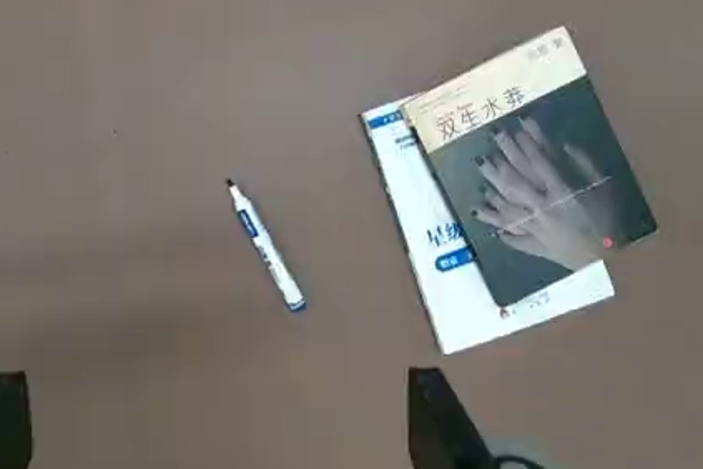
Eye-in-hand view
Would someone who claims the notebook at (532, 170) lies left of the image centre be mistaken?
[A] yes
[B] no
[A] yes
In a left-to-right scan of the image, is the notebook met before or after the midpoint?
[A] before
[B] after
[B] after
